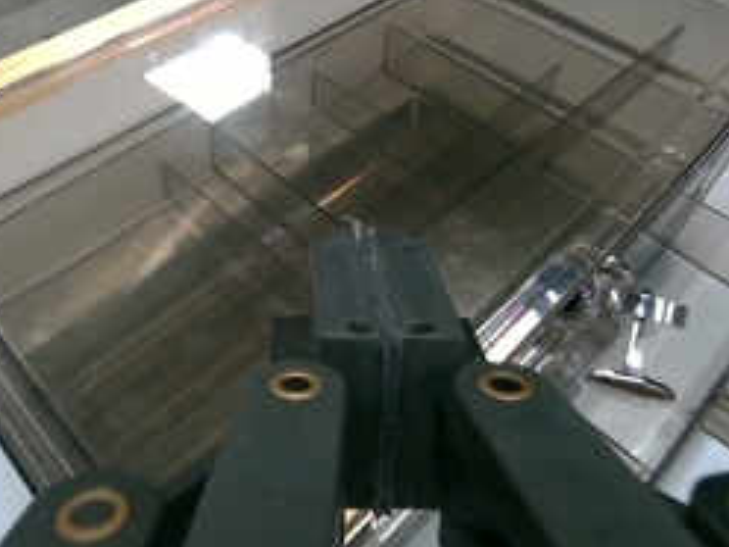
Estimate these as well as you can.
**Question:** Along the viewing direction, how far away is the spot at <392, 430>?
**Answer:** 8.7 cm

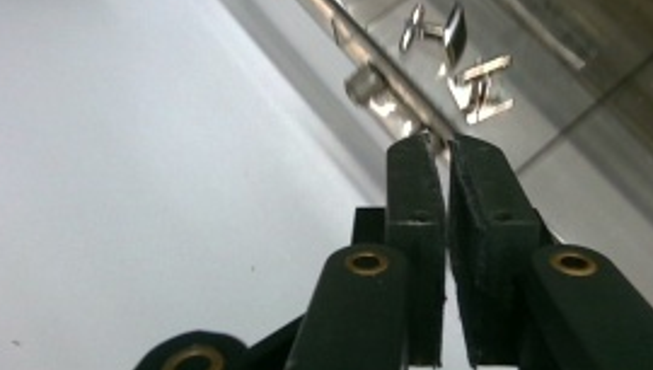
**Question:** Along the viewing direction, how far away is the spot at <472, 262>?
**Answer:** 7.7 cm

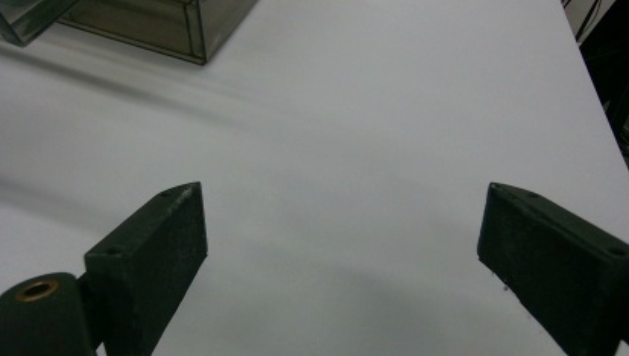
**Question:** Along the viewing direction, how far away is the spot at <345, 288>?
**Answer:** 12.6 cm

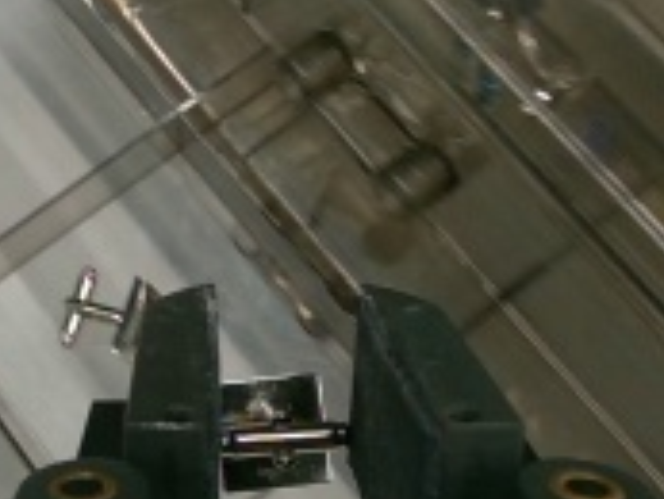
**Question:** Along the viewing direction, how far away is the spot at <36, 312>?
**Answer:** 20.4 cm

